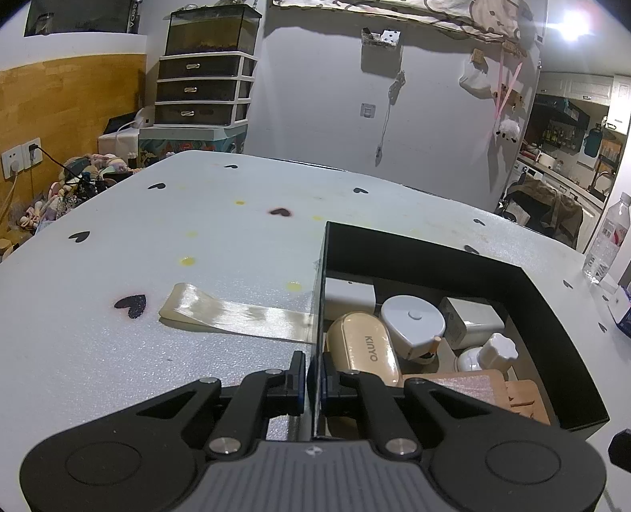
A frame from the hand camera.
closest to cam between the beige case near column 364, row 353 and the white adapter near column 472, row 317? the beige case
Distance of the black box near column 548, row 331 from the lens? (Unit: metres) ~0.189 m
From the camera, how far is the white block near column 348, row 293? (Unit: metres) ~0.229 m
Depth check: which is nearer the camera, the spot at pixel column 425, row 256 or the white table near column 114, row 357? the white table near column 114, row 357
Which lies at a shorter distance from the camera: the white knob-topped jar near column 500, row 349 or the spot at pixel column 386, row 297? the white knob-topped jar near column 500, row 349
